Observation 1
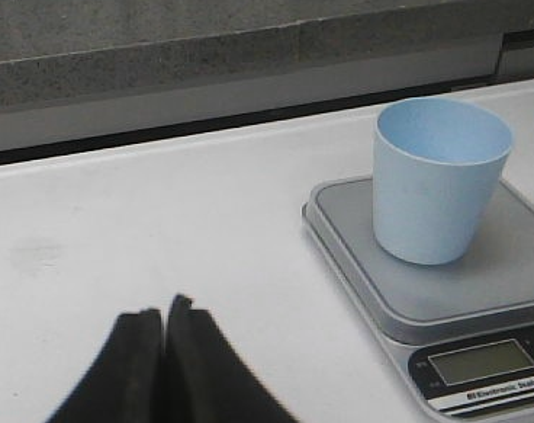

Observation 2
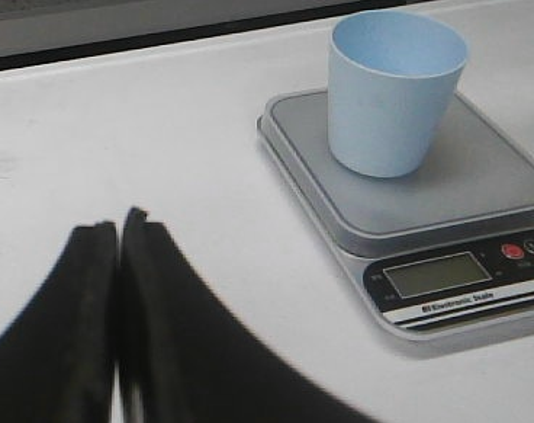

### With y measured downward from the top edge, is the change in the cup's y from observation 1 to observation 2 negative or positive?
negative

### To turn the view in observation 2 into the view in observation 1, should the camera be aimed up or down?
up

